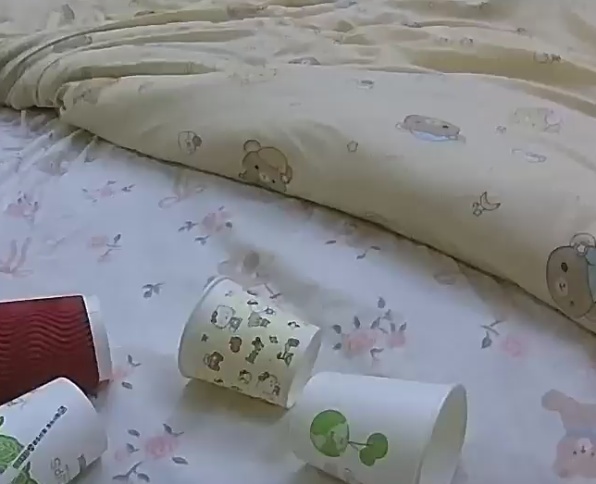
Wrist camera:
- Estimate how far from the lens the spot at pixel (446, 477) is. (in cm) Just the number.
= 28.5
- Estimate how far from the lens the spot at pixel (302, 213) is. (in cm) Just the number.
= 50.9
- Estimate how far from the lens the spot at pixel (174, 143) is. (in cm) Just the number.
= 58.1
